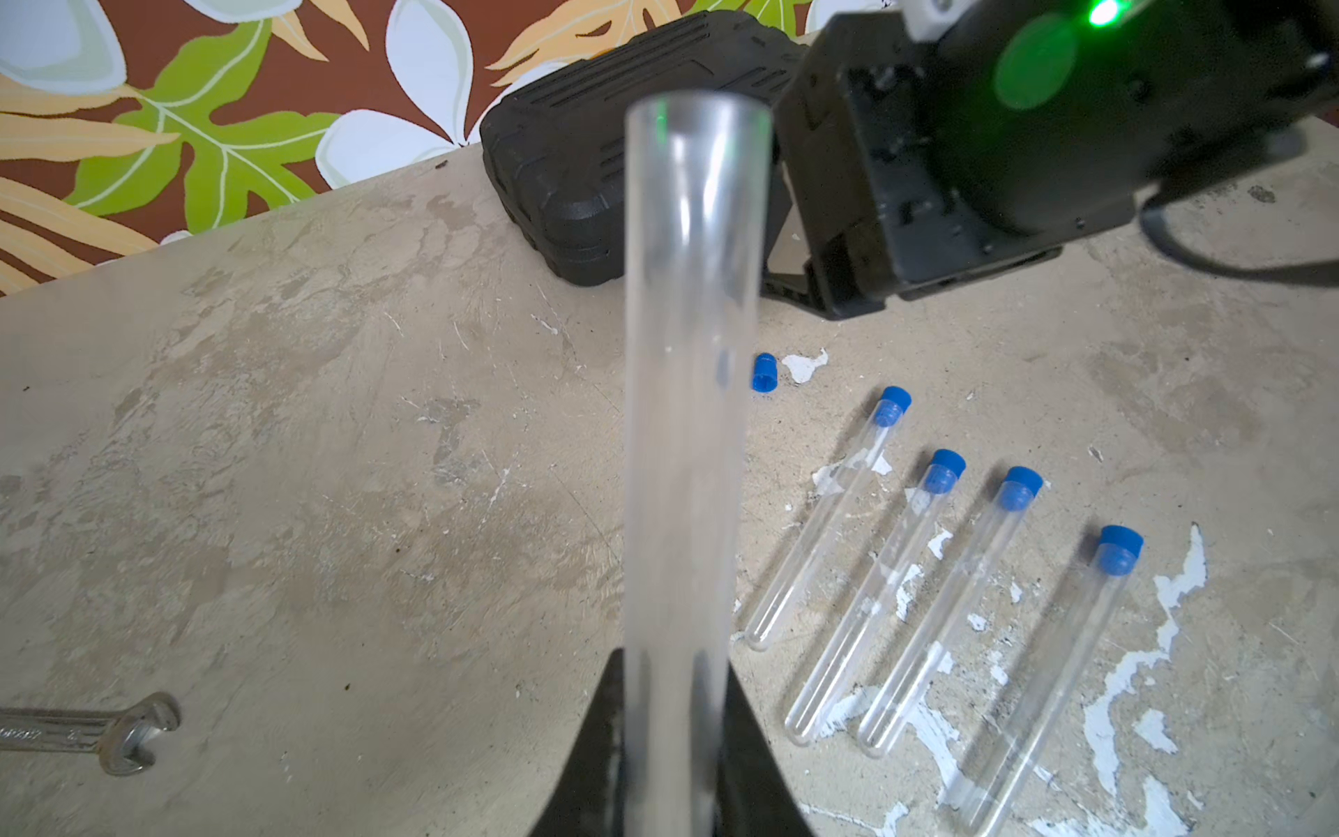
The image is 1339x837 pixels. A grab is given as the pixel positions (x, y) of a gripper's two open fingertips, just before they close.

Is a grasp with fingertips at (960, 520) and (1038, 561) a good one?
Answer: No

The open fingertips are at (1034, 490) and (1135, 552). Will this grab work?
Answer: No

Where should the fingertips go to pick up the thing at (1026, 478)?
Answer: [[976, 476], [1051, 518]]

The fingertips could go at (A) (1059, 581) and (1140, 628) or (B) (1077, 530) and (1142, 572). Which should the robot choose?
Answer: B

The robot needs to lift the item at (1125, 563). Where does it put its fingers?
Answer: [[1071, 534], [1148, 576]]

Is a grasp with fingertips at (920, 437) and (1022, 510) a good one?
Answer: No

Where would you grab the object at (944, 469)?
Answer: [[907, 455], [970, 499]]

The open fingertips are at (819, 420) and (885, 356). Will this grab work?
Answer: No

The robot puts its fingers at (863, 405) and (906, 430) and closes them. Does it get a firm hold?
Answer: Yes

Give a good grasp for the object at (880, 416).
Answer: [[858, 395], [915, 432]]

